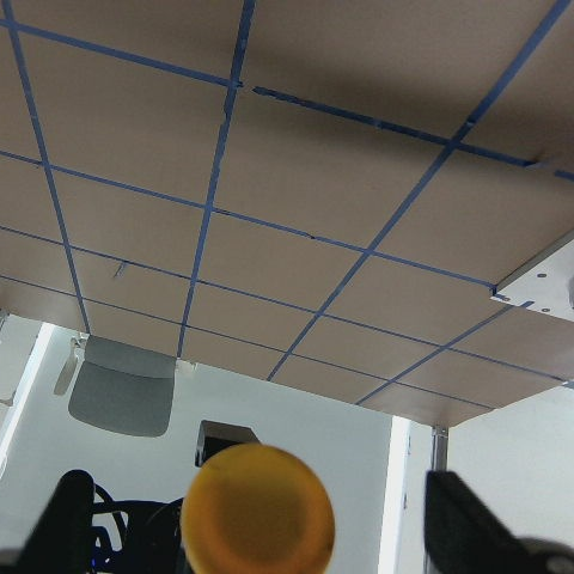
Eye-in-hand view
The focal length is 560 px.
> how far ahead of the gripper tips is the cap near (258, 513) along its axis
0.6 cm.
